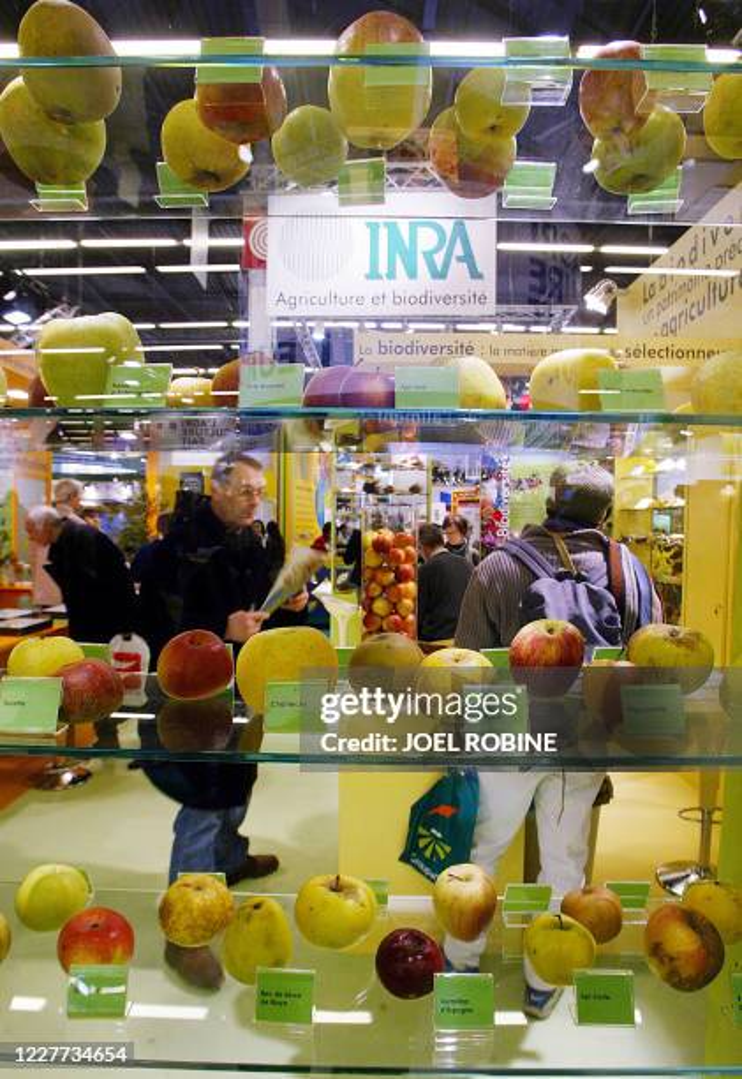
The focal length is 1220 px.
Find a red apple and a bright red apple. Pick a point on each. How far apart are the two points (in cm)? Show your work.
Red apple: pixel (244, 108), depth ≈ 100.9 cm
Bright red apple: pixel (96, 938), depth ≈ 108.2 cm
Gap across the image ≈ 72.4 cm
Depth gap = 108.2 - 100.9 = 7.3 cm
Distance = √(gap across the image² + depth gap²) = √(72.4² + 7.3²) = 72.8 cm
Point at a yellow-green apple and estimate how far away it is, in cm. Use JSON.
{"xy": [376, 96], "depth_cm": 100.4}
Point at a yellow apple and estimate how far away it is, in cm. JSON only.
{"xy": [335, 910], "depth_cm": 111.4}
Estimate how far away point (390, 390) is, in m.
1.011
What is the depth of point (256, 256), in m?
1.177
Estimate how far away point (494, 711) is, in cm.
100.4
